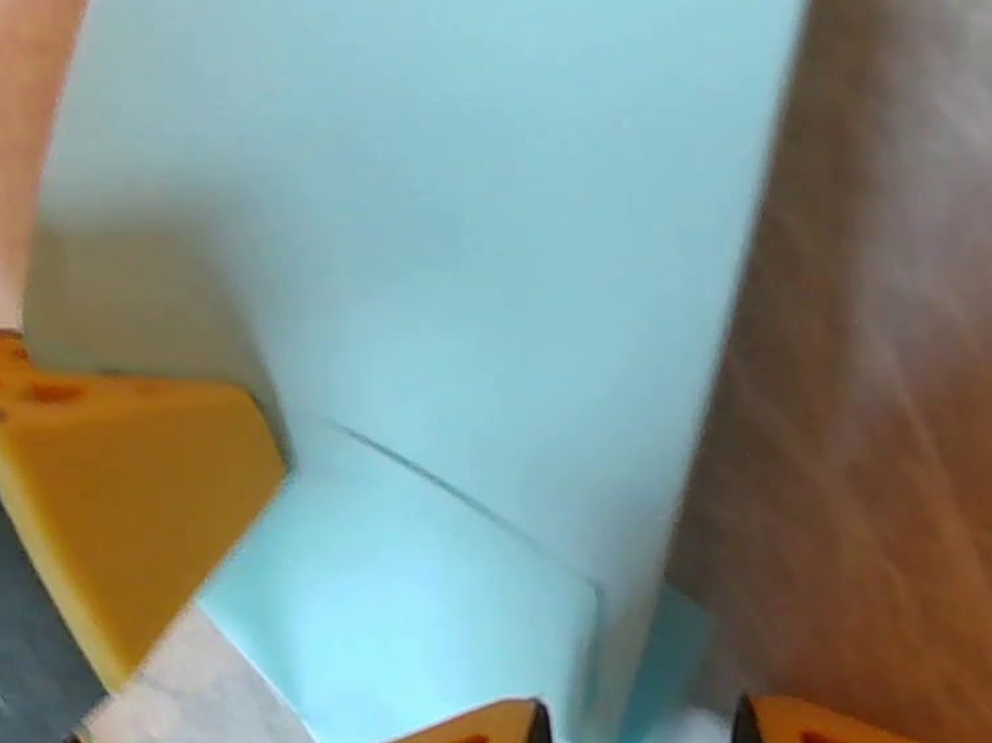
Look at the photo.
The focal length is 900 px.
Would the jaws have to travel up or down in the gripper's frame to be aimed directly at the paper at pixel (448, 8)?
Up.

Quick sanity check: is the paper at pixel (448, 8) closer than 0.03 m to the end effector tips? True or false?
False.

